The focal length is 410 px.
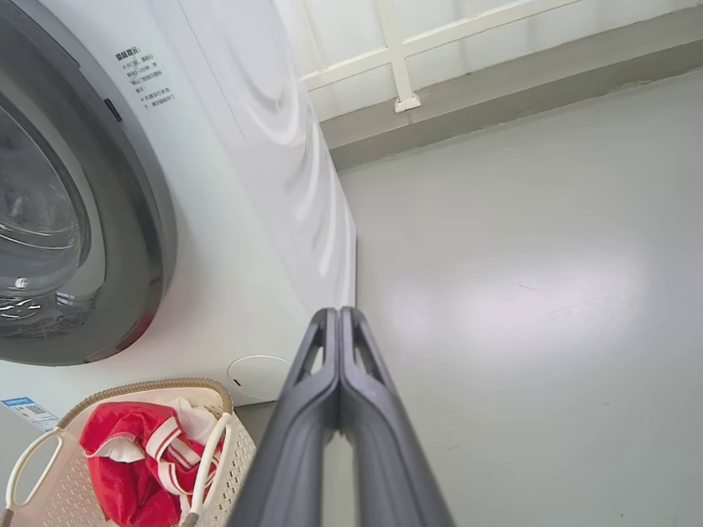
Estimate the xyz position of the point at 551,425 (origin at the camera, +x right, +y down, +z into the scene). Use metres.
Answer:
(0.232, 0.188, 0.500)

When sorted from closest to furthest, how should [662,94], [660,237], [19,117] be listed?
[19,117] < [660,237] < [662,94]

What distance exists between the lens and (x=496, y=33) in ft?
3.929

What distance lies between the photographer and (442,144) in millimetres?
1151

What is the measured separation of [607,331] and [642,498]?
8.45 inches

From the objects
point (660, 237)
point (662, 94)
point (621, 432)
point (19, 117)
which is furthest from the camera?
point (662, 94)

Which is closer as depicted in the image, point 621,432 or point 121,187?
point 121,187

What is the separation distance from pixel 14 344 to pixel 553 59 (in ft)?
4.536

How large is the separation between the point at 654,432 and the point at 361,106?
1.070 m

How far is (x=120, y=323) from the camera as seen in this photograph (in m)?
0.446

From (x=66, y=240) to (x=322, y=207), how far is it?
0.348 m

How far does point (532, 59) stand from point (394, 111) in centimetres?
42.9

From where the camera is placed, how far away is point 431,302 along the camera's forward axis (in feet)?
2.333

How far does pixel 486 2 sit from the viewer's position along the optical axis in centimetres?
111.4

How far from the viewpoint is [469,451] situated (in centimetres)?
50.4

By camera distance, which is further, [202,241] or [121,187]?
[202,241]

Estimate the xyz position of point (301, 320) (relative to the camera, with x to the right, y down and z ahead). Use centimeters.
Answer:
(-6.2, 6.9, 50.0)

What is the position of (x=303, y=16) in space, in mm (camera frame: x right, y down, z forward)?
(-132, -677, 1094)

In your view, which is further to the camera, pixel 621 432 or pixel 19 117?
pixel 621 432

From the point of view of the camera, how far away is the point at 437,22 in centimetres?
113.9

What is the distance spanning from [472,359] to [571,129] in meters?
0.709

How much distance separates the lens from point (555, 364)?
557 mm

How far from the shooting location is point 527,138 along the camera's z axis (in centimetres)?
103.9
